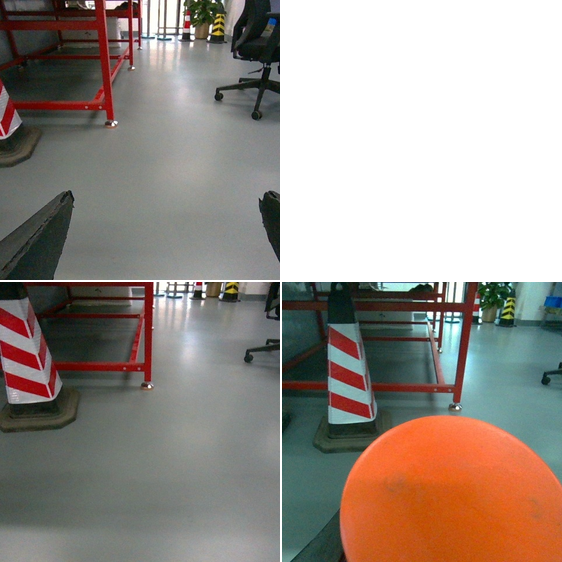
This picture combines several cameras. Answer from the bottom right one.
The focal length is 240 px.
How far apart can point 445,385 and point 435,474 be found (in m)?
1.314

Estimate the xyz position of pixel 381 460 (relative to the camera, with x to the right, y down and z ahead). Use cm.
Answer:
(-1.5, 1.4, 8.5)

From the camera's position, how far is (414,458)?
83 millimetres

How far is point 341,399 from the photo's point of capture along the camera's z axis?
995 mm

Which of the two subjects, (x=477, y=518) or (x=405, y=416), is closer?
(x=477, y=518)

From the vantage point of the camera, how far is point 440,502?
7.3 cm

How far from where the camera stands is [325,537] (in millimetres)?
81

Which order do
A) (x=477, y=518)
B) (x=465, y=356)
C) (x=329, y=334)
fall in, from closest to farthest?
(x=477, y=518) < (x=329, y=334) < (x=465, y=356)

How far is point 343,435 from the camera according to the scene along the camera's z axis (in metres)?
1.057

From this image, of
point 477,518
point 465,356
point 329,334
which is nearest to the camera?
point 477,518

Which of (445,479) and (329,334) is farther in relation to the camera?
(329,334)

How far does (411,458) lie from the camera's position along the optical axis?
0.084 m

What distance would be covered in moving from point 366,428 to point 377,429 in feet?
0.185

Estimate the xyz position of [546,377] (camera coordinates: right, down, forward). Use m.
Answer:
(0.950, -0.343, 1.839)

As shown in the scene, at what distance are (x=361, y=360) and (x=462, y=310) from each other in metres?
0.544

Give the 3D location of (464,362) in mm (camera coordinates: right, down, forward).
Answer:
(222, -319, 1266)

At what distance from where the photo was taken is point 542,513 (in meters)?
0.073

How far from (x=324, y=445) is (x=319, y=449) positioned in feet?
0.114

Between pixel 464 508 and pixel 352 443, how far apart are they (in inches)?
39.90

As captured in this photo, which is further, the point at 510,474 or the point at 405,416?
the point at 405,416

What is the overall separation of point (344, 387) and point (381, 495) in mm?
971

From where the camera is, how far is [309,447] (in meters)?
1.042

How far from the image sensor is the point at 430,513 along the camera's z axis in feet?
0.236
